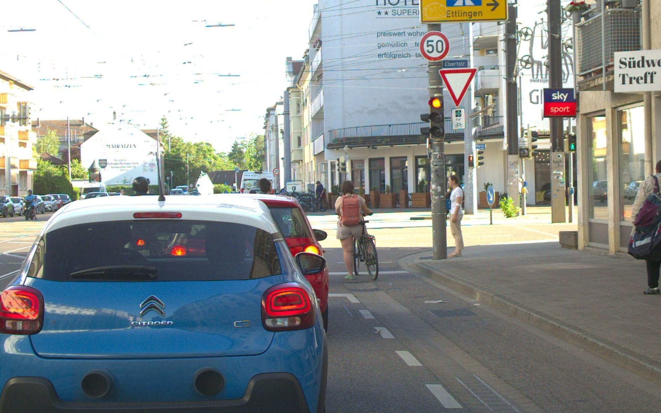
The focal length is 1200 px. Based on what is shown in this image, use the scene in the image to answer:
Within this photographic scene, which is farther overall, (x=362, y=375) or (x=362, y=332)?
(x=362, y=332)

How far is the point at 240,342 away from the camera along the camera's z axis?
18.4ft

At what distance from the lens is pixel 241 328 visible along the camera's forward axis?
5620 mm

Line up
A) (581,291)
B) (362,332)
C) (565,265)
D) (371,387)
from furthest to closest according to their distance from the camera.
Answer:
(565,265)
(581,291)
(362,332)
(371,387)

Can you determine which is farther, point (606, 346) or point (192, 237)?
point (606, 346)

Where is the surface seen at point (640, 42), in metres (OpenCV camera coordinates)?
(4.92, -2.59, 19.02)

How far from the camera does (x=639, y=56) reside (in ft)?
58.2

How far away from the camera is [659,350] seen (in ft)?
33.0

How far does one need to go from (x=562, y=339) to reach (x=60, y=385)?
7314mm

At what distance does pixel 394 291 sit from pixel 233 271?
41.4 feet

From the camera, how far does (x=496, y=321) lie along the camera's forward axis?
13.6m

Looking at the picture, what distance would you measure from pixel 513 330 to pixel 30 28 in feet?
195

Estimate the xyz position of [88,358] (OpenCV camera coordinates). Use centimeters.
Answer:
(-111, 69, 551)

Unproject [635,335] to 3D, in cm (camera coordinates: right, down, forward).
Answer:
(283, 118, 1110)

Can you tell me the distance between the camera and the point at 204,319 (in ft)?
18.4

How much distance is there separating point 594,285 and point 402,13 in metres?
59.3

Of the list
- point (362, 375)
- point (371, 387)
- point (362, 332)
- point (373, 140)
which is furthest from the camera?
point (373, 140)

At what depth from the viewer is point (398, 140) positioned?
6761 centimetres

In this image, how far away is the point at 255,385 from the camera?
5.58 m

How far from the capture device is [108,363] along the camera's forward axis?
5.56 m

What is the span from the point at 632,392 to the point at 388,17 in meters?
66.3

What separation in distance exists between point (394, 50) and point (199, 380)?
69366mm

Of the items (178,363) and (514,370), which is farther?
(514,370)
